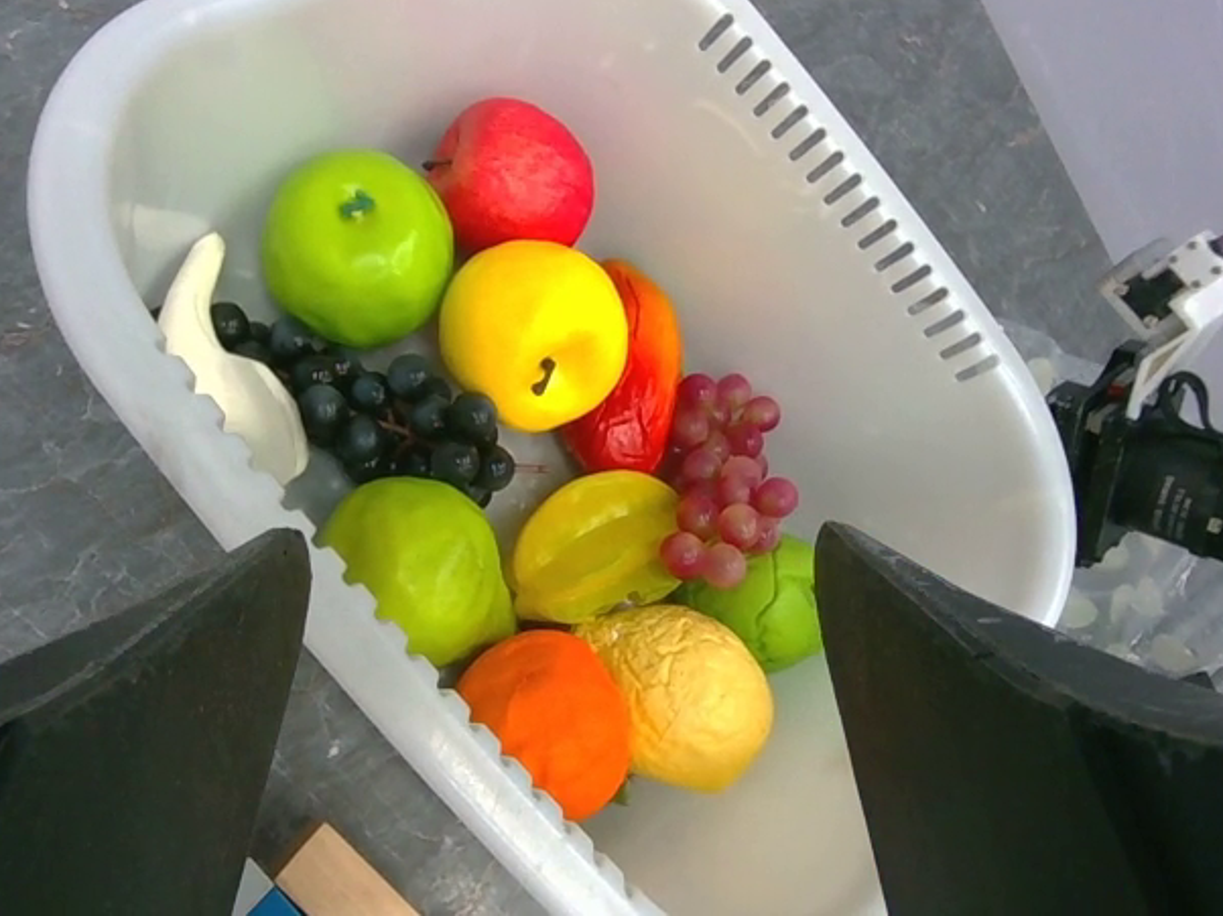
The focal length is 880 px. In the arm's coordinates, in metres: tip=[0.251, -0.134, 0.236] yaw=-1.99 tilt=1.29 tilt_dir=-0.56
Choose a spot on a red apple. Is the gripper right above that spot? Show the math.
Red apple: pixel (508, 165)
Where the gripper would land: (300, 674)
Gap right in the image: about 0.051 m
Gap up in the image: about 0.202 m
Image right, in the arm's axes = (cos(yaw), sin(yaw)) = (cos(-1.99), sin(-1.99)) = (-0.407, -0.913)
Image up, in the arm's axes = (-sin(yaw), cos(yaw)) = (0.913, -0.407)
Move = gap right * image right + gap up * image up = 0.051 * (-0.407, -0.913) + 0.202 * (0.913, -0.407) = (0.164, -0.129) m
New position = tip + move = (0.251, -0.134) + (0.164, -0.129) = (0.415, -0.263) m
Length of the move = sqrt(0.164^2 + (-0.129)^2) = 0.209 m
Lined up (within 0.02 m)? 0.209 >= 0.02, so no
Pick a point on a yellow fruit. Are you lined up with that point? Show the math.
Yellow fruit: pixel (683, 667)
Where the gripper would land: (300, 674)
Gap right in the image: about 0.132 m
Gap up in the image: about 0.002 m
Image right, in the arm's axes = (cos(yaw), sin(yaw)) = (cos(-1.99), sin(-1.99)) = (-0.407, -0.913)
Image up, in the arm's axes = (-sin(yaw), cos(yaw)) = (0.913, -0.407)
Move = gap right * image right + gap up * image up = 0.132 * (-0.407, -0.913) + 0.002 * (0.913, -0.407) = (-0.052, -0.121) m
New position = tip + move = (0.251, -0.134) + (-0.052, -0.121) = (0.199, -0.255) m
Length of the move = sqrt((-0.052)^2 + (-0.121)^2) = 0.132 m
Lined up (within 0.02 m)? 0.132 >= 0.02, so no
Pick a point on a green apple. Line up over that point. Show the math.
Green apple: pixel (360, 230)
Where the gripper would land: (300, 674)
Gap right in the image: about -0.008 m, ignoring height (the point only appears right of the landing spot because of the viewpoint)
Gap up in the image: about 0.152 m
Image right, in the arm's axes = (cos(yaw), sin(yaw)) = (cos(-1.99), sin(-1.99)) = (-0.407, -0.913)
Image up, in the arm's axes = (-sin(yaw), cos(yaw)) = (0.913, -0.407)
Move = gap right * image right + gap up * image up = -0.008 * (-0.407, -0.913) + 0.152 * (0.913, -0.407) = (0.142, -0.055) m
New position = tip + move = (0.251, -0.134) + (0.142, -0.055) = (0.393, -0.189) m
Length of the move = sqrt(0.142^2 + (-0.055)^2) = 0.152 m
Already lined up (within 0.02 m)? 0.152 >= 0.02, so no
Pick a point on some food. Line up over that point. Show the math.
Food: pixel (533, 315)
Where the gripper would land: (300, 674)
Gap right in the image: about 0.058 m
Gap up in the image: about 0.127 m
Image right, in the arm's axes = (cos(yaw), sin(yaw)) = (cos(-1.99), sin(-1.99)) = (-0.407, -0.913)
Image up, in the arm's axes = (-sin(yaw), cos(yaw)) = (0.913, -0.407)
Move = gap right * image right + gap up * image up = 0.058 * (-0.407, -0.913) + 0.127 * (0.913, -0.407) = (0.092, -0.105) m
New position = tip + move = (0.251, -0.134) + (0.092, -0.105) = (0.343, -0.239) m
Length of the move = sqrt(0.092^2 + (-0.105)^2) = 0.140 m
Already lined up (within 0.02 m)? 0.140 >= 0.02, so no
